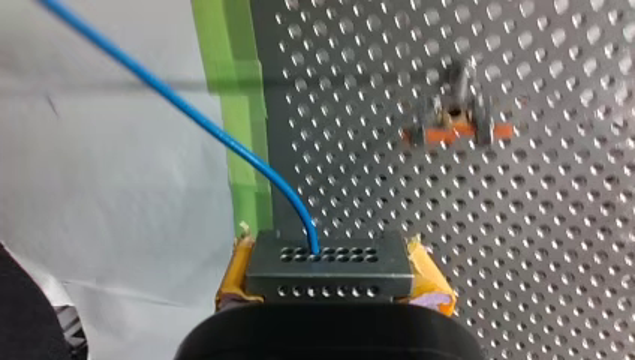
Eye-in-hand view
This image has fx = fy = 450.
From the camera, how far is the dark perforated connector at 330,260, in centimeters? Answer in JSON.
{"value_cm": 11.5}
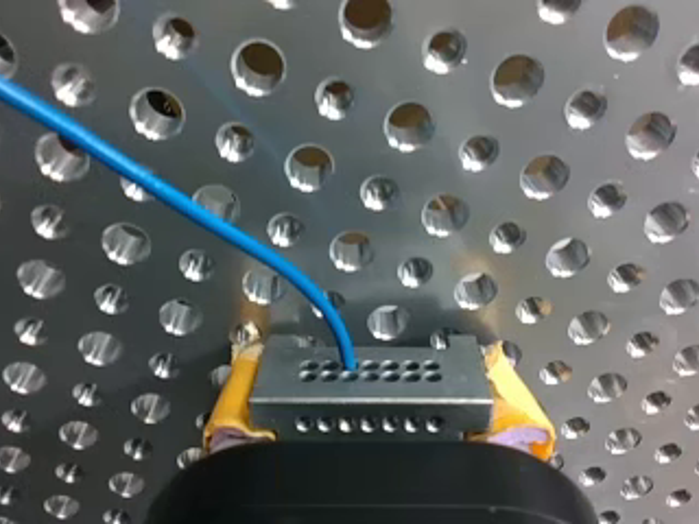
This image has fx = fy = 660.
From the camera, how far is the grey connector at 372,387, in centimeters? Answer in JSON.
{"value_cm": 10.5}
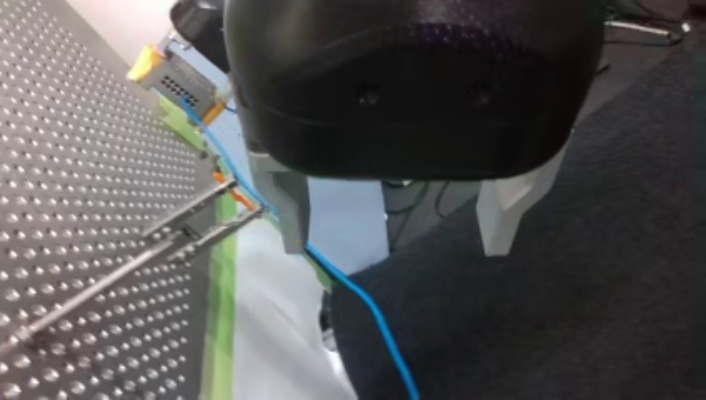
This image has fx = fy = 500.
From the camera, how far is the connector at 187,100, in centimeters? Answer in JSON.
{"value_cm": 36.6}
